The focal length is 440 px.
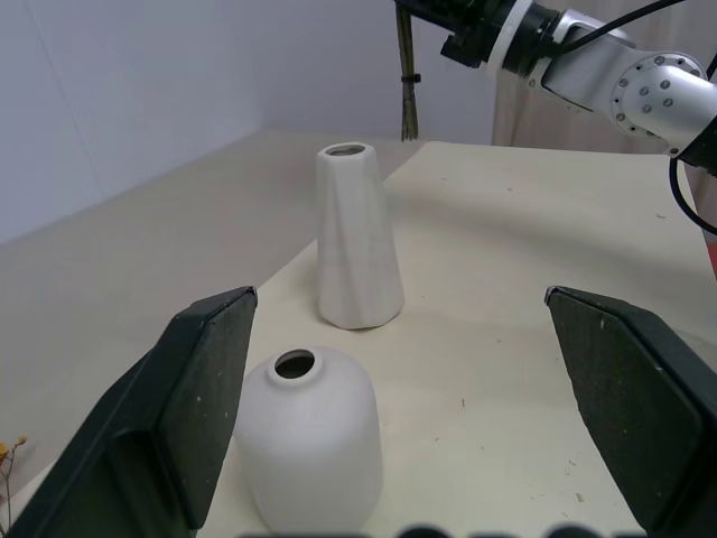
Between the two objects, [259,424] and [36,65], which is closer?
[259,424]

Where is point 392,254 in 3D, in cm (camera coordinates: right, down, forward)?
(2.7, -1.4, 35.6)

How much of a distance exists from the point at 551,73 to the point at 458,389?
0.243 meters

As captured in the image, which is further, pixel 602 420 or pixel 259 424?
pixel 259 424

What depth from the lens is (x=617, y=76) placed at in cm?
30.3

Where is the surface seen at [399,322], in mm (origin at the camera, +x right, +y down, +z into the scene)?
(33, 42, 374)

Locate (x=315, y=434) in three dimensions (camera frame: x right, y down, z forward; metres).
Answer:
(-0.019, 0.070, 0.191)

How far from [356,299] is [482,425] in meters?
0.132

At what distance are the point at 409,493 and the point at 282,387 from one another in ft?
0.350

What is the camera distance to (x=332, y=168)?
313 millimetres

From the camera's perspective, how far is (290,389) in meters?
0.195

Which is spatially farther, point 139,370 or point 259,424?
point 259,424

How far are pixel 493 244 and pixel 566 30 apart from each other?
0.212 metres

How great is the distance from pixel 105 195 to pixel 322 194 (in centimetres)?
53.6

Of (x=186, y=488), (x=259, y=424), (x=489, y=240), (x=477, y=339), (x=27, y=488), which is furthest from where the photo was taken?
(x=489, y=240)

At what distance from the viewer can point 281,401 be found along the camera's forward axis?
0.636 feet

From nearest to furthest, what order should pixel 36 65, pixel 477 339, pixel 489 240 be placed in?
pixel 477 339, pixel 489 240, pixel 36 65

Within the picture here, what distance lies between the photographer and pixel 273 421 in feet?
0.630

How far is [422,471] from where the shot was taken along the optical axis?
25.5cm

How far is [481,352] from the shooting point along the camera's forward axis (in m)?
0.335

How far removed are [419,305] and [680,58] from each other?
25.4 cm

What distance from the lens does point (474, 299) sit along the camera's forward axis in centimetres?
39.0

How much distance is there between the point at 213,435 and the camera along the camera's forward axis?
75 millimetres
